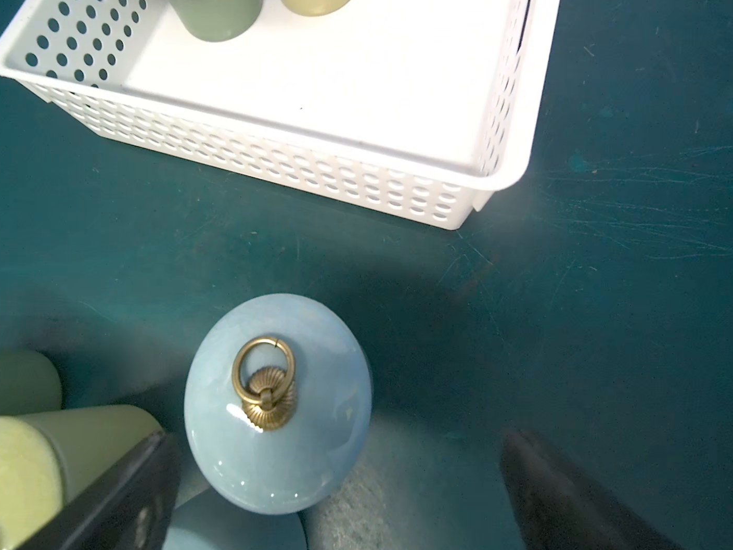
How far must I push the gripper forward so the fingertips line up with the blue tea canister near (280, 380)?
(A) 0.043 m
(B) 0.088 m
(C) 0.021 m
(A) 0.043 m
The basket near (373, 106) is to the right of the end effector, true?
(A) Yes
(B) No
(A) Yes
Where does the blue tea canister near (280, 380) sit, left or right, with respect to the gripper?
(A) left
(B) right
(A) left
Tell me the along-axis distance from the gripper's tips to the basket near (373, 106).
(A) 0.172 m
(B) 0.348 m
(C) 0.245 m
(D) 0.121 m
(C) 0.245 m
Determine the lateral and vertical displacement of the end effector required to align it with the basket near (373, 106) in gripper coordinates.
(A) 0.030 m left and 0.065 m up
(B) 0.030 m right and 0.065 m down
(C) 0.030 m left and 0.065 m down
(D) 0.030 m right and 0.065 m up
(D) 0.030 m right and 0.065 m up
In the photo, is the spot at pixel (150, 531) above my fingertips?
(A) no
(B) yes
(A) no
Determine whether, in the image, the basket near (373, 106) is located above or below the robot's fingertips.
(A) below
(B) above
(B) above
